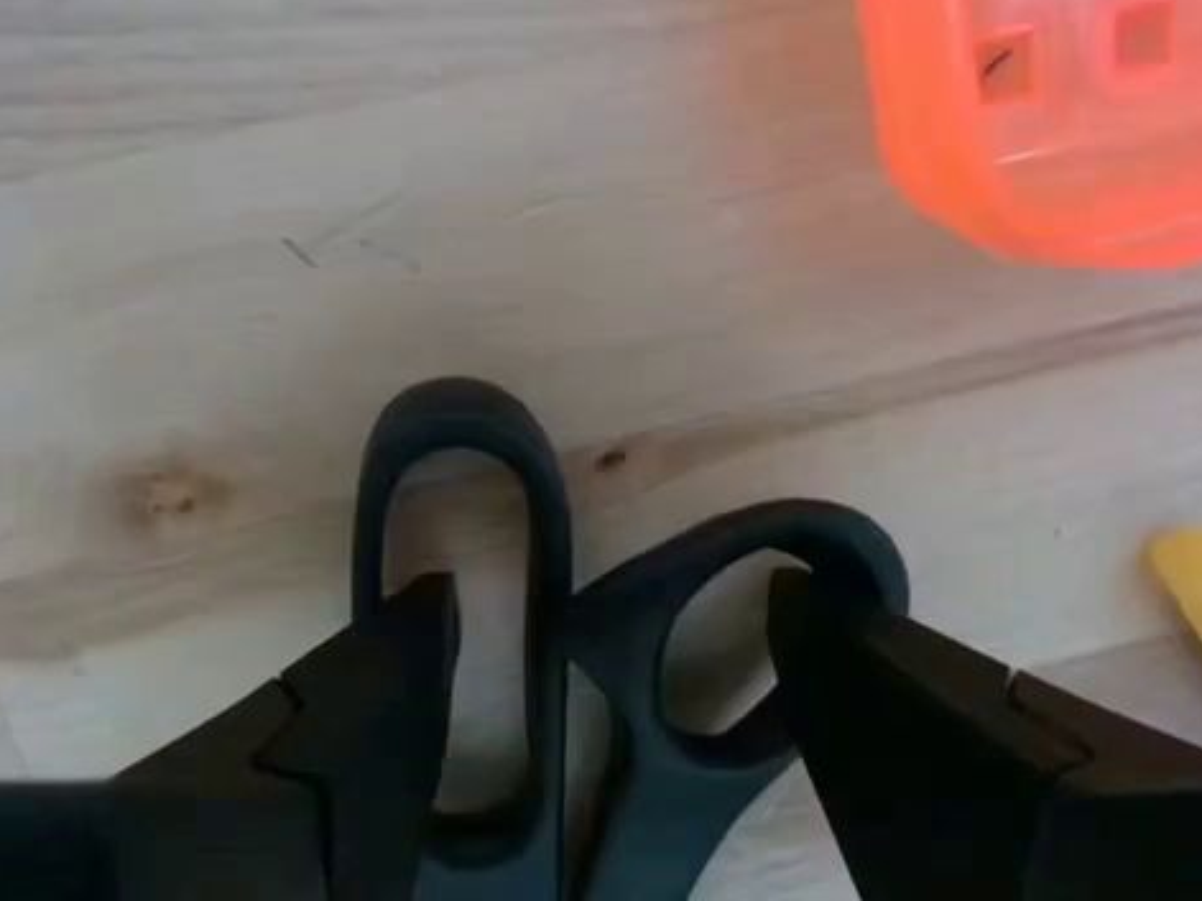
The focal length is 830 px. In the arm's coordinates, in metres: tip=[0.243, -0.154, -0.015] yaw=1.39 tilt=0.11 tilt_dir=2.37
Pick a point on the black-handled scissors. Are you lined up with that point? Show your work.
Black-handled scissors: at (549, 621)
Where the gripper would land: (606, 594)
Gap right in the picture ≈ -0.008 m
Gap up in the picture ≈ -0.002 m
Picture right, in the arm's axes = (cos(yaw), sin(yaw)) = (cos(1.39), sin(1.39)) = (0.180, 0.984)
Picture up, in the arm's axes = (-sin(yaw), cos(yaw)) = (-0.984, 0.180)
Move = gap right * picture right + gap up * picture up = -0.008 * (0.180, 0.984) + (-0.002) * (-0.984, 0.180) = (0.001, -0.008) m
Goal = tip + move = (0.243, -0.154) + (0.001, -0.008) = (0.244, -0.162) m
Length of the move = sqrt(0.001^2 + (-0.008)^2) = 0.008 m
Lined up (within 0.02 m)? 0.008 < 0.02, so yes
